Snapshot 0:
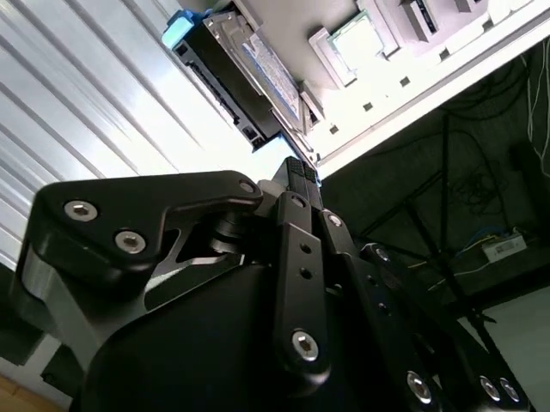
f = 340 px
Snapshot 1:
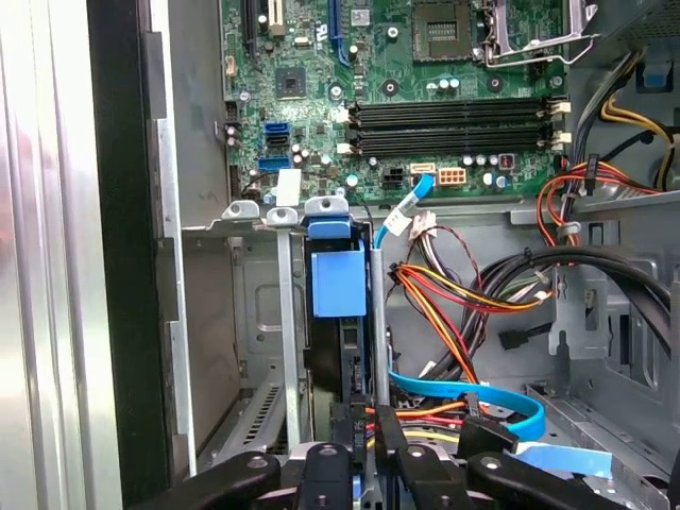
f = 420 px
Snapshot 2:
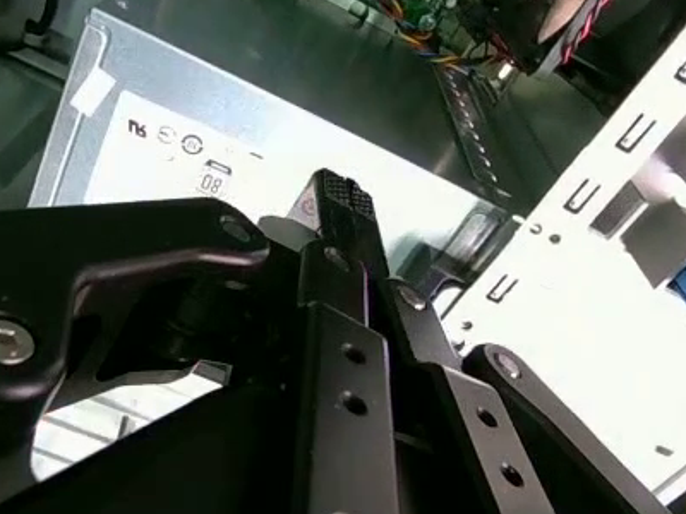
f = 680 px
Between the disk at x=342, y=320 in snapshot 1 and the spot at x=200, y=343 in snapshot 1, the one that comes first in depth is the disk at x=342, y=320 in snapshot 1.
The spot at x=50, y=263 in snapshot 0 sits 7 centimeters from the camera.
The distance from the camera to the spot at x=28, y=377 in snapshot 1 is 34 centimeters.
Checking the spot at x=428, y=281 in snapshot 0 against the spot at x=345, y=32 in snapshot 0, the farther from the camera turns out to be the spot at x=428, y=281 in snapshot 0.
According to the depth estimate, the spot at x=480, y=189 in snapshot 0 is 129 centimeters from the camera.
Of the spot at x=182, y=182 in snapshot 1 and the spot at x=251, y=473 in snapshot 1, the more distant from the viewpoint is the spot at x=182, y=182 in snapshot 1.
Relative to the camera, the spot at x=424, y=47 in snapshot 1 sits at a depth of 30 centimeters.
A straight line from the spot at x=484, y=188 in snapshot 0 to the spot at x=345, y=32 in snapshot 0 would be 125 centimeters long.
